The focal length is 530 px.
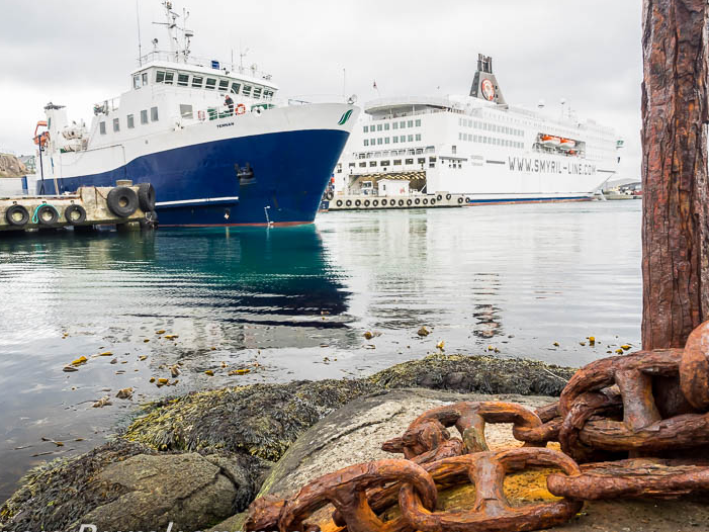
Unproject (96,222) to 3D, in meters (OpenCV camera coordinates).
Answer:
(-12.38, -2.10, 25.64)

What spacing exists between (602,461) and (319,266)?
477 inches

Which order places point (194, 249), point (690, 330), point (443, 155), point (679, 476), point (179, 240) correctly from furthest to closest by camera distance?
point (443, 155) > point (179, 240) > point (194, 249) > point (690, 330) > point (679, 476)

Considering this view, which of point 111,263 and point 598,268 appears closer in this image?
point 598,268

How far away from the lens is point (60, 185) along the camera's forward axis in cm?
3351

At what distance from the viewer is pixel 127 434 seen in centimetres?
365

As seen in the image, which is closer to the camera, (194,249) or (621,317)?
(621,317)

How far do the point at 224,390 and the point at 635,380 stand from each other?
11.2 feet

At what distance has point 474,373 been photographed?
4104mm

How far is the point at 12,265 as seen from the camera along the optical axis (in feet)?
49.2

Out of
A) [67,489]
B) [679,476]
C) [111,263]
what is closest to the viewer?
[679,476]

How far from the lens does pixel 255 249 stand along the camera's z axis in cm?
1768

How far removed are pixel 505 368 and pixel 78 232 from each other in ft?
91.8

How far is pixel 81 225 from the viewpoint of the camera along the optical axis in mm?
25784

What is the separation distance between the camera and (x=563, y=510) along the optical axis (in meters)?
1.34

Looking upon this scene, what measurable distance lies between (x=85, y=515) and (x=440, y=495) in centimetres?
174

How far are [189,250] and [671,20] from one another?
1771 cm

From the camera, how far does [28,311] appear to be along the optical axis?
864cm

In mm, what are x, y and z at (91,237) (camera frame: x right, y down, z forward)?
(-12424, -1355, 25235)

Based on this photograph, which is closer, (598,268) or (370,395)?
(370,395)

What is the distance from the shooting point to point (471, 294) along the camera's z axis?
30.4 ft

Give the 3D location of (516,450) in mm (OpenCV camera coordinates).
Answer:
(459, 523, 1467)

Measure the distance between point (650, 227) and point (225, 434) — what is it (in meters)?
2.62
